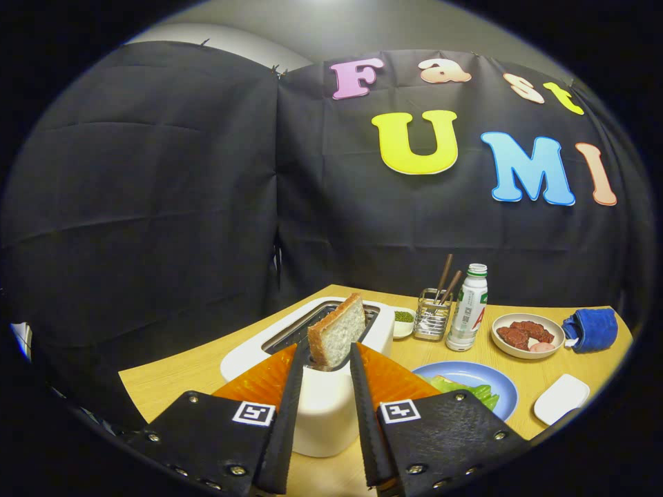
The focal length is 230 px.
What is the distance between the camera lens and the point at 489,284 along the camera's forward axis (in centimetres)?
63.1

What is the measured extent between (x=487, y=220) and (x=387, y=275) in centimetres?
42.5

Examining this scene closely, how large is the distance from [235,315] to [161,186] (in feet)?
2.083

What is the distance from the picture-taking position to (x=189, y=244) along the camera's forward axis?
66.4cm

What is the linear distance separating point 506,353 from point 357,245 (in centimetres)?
64.0

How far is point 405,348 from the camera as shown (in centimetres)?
42.2

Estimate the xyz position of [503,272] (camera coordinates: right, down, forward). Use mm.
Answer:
(584, 85, 604)

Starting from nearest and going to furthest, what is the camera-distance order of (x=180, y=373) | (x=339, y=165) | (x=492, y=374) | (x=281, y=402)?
(x=281, y=402), (x=492, y=374), (x=180, y=373), (x=339, y=165)

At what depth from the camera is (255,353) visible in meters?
0.177

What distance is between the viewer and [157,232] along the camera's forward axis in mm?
561

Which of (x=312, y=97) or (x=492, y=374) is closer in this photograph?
(x=492, y=374)

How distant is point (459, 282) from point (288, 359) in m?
0.728

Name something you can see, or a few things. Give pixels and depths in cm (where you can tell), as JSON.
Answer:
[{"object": "small white tray", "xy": [560, 399]}, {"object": "white toaster", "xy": [322, 406], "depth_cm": 10.9}, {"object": "white bottle", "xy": [468, 308], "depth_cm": 36.2}, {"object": "blue cloth", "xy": [590, 328]}, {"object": "blue plate", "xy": [505, 393]}]

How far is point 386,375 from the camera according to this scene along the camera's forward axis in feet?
0.310

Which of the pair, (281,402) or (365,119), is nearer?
(281,402)

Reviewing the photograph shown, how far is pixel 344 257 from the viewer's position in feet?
2.843

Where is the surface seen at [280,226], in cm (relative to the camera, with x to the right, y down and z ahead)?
(-22.6, -11.6, 99.1)

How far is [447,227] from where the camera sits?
2.238 feet
